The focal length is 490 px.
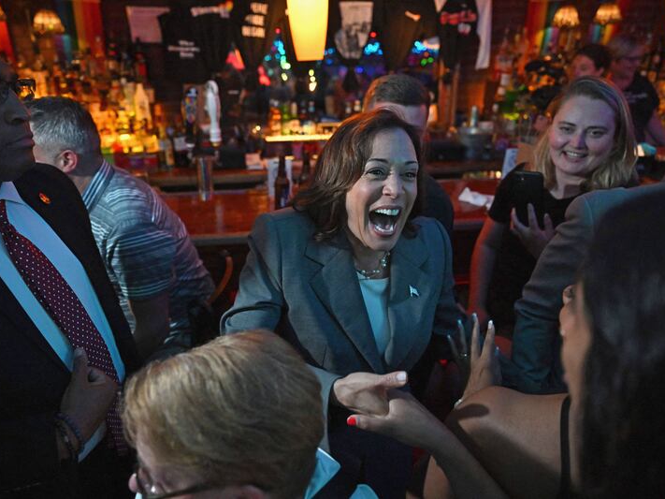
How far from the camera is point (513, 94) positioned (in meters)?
5.68

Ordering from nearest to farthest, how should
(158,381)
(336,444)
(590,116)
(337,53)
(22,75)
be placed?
(158,381) < (336,444) < (590,116) < (22,75) < (337,53)

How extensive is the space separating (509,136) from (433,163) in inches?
37.7

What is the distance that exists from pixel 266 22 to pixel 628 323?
5.35m

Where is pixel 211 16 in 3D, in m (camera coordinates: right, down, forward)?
(-1.27, -2.46, 5.18)

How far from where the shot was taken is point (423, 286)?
1.70 m

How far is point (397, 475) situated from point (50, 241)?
131 centimetres

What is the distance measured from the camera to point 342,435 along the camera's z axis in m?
1.61

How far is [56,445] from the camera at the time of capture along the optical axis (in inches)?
47.9

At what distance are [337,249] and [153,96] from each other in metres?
4.65

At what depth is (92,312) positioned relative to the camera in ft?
4.92

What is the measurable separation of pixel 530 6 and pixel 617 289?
6.43m

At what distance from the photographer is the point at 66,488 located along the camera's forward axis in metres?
1.31

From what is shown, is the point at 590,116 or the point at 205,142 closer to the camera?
the point at 590,116

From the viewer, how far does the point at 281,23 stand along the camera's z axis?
5322mm

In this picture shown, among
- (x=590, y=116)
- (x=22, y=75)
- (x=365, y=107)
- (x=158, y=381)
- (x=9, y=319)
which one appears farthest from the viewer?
(x=22, y=75)

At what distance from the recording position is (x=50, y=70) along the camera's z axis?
4.86m

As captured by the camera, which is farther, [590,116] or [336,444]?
[590,116]

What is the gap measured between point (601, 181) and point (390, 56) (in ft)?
13.4

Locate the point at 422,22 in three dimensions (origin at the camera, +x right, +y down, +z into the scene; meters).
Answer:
(1.00, -2.54, 5.49)

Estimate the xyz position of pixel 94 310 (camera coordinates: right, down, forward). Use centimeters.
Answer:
(-74, 19, 152)

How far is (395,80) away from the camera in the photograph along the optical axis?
2494 mm

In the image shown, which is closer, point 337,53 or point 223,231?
point 223,231
